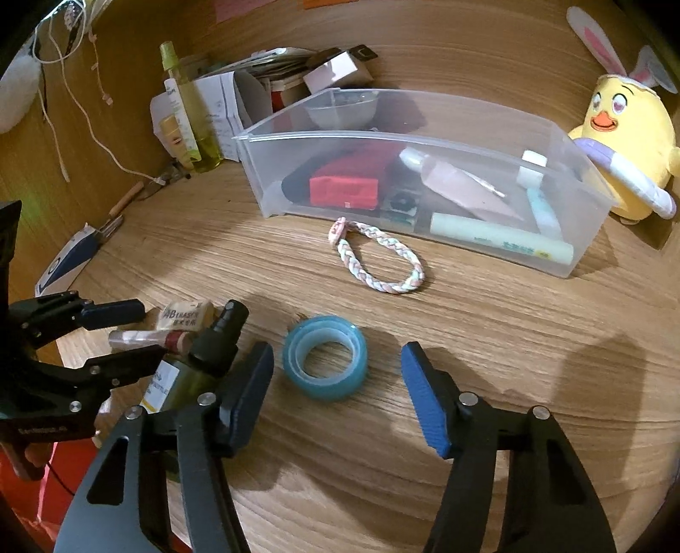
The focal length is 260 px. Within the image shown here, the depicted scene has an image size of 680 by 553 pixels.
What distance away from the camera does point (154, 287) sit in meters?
0.188

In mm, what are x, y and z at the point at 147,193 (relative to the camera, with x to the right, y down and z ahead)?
(-309, -148, 334)

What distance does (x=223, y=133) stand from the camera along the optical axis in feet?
0.966

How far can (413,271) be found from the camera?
15.2 centimetres

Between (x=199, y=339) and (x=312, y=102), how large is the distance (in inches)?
9.43

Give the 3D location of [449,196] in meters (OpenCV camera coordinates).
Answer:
(0.068, -0.052, 0.140)

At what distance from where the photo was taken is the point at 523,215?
123 millimetres

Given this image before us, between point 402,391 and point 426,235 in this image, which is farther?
point 426,235

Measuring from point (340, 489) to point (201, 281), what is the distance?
16.7cm

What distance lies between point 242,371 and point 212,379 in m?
0.024

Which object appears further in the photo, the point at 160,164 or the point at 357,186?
the point at 160,164

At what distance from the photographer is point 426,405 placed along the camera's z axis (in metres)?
0.080

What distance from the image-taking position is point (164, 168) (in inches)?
15.18

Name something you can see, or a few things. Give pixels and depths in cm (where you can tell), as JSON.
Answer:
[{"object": "clear plastic bin", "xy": [425, 141]}, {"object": "translucent blue tape ring", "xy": [325, 357]}, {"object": "grained wooden desk", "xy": [489, 332], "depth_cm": 12.5}]

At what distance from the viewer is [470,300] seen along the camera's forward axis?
5.49 inches

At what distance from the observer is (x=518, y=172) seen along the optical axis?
10.4cm

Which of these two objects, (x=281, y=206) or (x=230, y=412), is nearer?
(x=230, y=412)

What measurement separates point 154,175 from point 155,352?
1.364 feet
